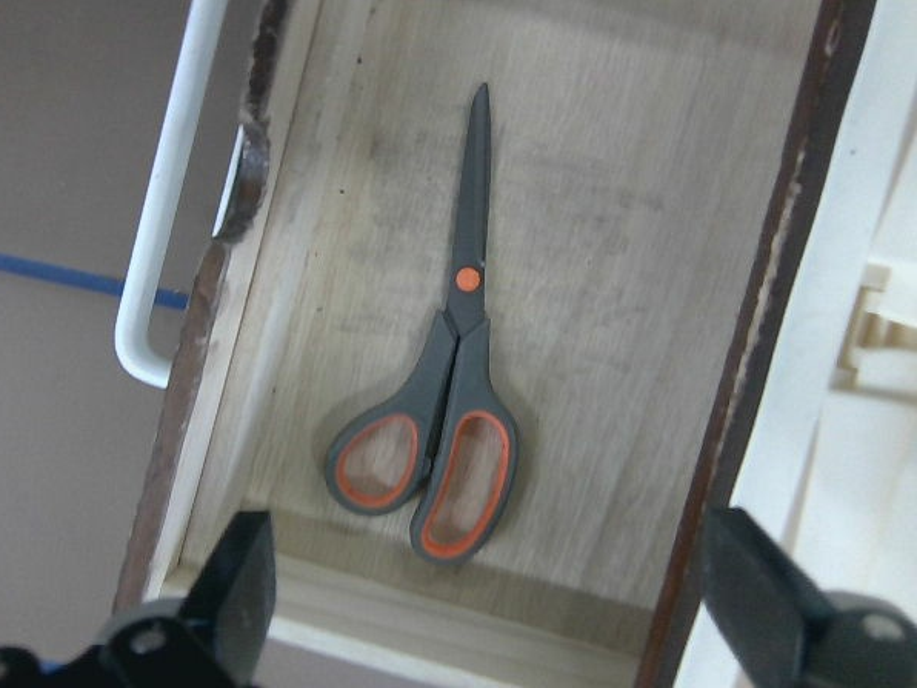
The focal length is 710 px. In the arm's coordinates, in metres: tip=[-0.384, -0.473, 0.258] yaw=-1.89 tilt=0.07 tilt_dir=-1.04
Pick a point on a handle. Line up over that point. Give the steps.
Handle: pixel (460, 510)
Where the gripper would land: (447, 448)
Offset right in the picture ≈ 0.006 m
Offset up in the picture ≈ -0.028 m
Picture right, in the arm's axes = (cos(yaw), sin(yaw)) = (cos(-1.89), sin(-1.89)) = (-0.314, -0.949)
Picture up, in the arm's axes = (-sin(yaw), cos(yaw)) = (0.949, -0.314)
Move = offset right × picture right + offset up × picture up = 0.006 × (-0.314, -0.949) + (-0.028) × (0.949, -0.314) = (-0.028, 0.003) m
Goal = tip + move = (-0.384, -0.473) + (-0.028, 0.003) = (-0.412, -0.470) m
Length of the move = √((-0.028)² + 0.003²) = 0.028 m
Lined up before the move (within 0.02 m)? 0.028 ≥ 0.02, so no
